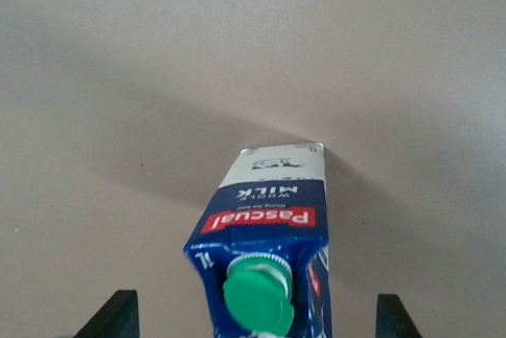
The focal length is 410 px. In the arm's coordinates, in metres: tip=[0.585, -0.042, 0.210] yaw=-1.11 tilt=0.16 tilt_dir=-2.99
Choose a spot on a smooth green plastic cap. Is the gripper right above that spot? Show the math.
Smooth green plastic cap: pixel (256, 294)
Spot straight below the gripper: (260, 300)
Offset right in the picture ≈ -0.001 m
Offset up in the picture ≈ 0.002 m
Picture right, in the arm's axes = (cos(yaw), sin(yaw)) = (cos(-1.11), sin(-1.11)) = (0.445, -0.896)
Picture up, in the arm's axes = (-sin(yaw), cos(yaw)) = (0.896, 0.445)
Move = offset right × picture right + offset up × picture up = -0.001 × (0.445, -0.896) + 0.002 × (0.896, 0.445) = (0.001, 0.002) m
New position = tip + move = (0.585, -0.042) + (0.001, 0.002) = (0.586, -0.040) m
Length of the move = √(0.001² + 0.002²) = 0.002 m
Lined up (within 0.02 m)? 0.002 < 0.02, so yes
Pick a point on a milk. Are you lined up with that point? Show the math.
Milk: pixel (270, 263)
Spot straight below the gripper: (260, 300)
Offset right in the picture ≈ 0.004 m
Offset up in the picture ≈ 0.013 m
Picture right, in the arm's axes = (cos(yaw), sin(yaw)) = (cos(-1.11), sin(-1.11)) = (0.445, -0.896)
Picture up, in the arm's axes = (-sin(yaw), cos(yaw)) = (0.896, 0.445)
Move = offset right × picture right + offset up × picture up = 0.004 × (0.445, -0.896) + 0.013 × (0.896, 0.445) = (0.013, 0.002) m
New position = tip + move = (0.585, -0.042) + (0.013, 0.002) = (0.598, -0.040) m
Length of the move = √(0.013² + 0.002²) = 0.013 m
Lined up (within 0.02 m)? 0.013 < 0.02, so yes
